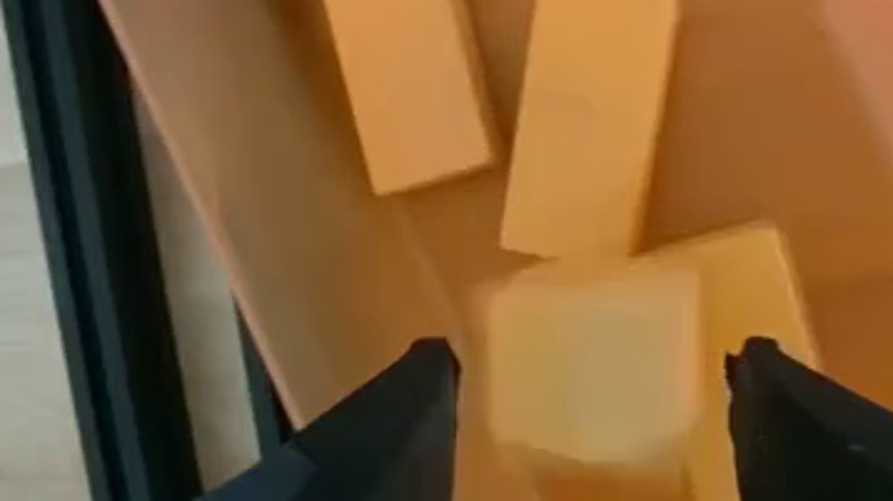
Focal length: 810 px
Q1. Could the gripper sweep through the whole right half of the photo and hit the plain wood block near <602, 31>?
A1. yes

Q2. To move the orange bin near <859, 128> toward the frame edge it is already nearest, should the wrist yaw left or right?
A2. left

